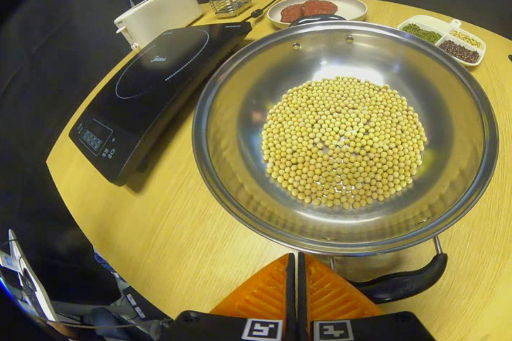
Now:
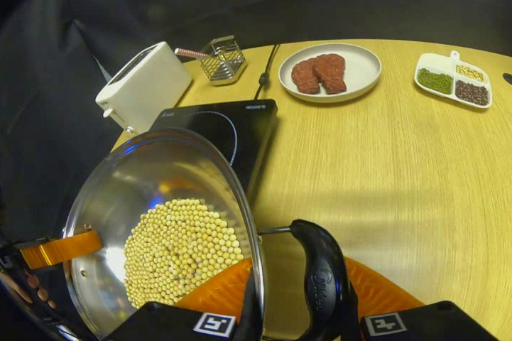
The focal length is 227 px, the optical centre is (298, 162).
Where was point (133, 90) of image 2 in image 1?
[145, 14]
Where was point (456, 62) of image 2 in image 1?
[454, 28]
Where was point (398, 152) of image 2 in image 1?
hidden
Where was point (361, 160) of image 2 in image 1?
hidden
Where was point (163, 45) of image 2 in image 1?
out of view
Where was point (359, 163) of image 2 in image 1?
hidden
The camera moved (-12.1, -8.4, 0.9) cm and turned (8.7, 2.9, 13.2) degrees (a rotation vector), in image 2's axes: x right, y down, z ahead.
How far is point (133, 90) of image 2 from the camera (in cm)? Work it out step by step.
Same point in image 1: (145, 14)
Lens distortion: too large to triangulate
Depth by eye ≈ 36.2 cm
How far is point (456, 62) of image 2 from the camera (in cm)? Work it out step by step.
Same point in image 1: (454, 28)
Lens distortion: too large to triangulate
Depth by eye ≈ 37.1 cm
